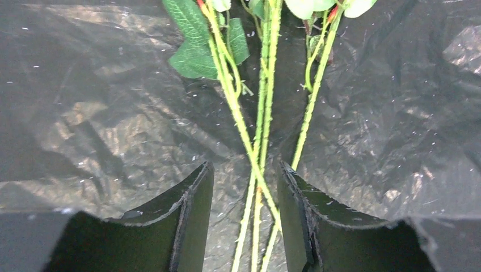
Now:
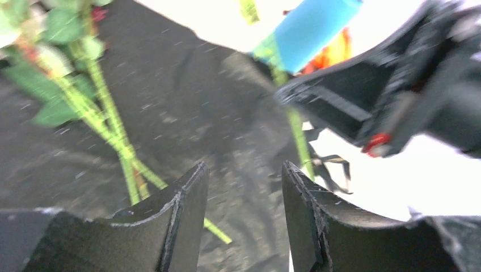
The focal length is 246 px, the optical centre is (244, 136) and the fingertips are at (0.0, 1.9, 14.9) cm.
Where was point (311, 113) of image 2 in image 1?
out of view
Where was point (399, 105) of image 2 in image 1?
out of view
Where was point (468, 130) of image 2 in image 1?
out of view
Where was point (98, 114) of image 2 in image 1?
[237, 84]
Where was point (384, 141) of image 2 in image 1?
out of view
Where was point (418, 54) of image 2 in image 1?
out of view
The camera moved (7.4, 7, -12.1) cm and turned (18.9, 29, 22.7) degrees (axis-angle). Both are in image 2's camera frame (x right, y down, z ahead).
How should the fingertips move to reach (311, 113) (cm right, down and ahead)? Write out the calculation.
Match in image 1: out of view, so can't triangulate
Depth ~ 19.9 cm
Right of the camera = (x - centre x) * depth / focal length = (311 - 244) * 19.9 / 246 = 5.4 cm
Down from the camera = (y - centre y) * depth / focal length = (113 - 136) * 19.9 / 246 = -1.9 cm
Offset = (right, down, depth) - fingertips = (5.4, -1.9, 19.9) - (0.0, 1.9, 14.9) = (5.4, -3.8, 5.0) cm
Between the fingers? no
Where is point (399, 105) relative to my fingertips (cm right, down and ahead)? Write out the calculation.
Match in image 1: out of view, so can't triangulate
Depth ~ 14.8 cm
Right of the camera = (x - centre x) * depth / focal length = (399 - 244) * 14.8 / 246 = 9.3 cm
Down from the camera = (y - centre y) * depth / focal length = (105 - 136) * 14.8 / 246 = -1.9 cm
Offset = (right, down, depth) - fingertips = (9.3, -1.9, 14.8) - (0.0, 1.9, 14.9) = (9.3, -3.8, -0.1) cm
Between the fingers? no
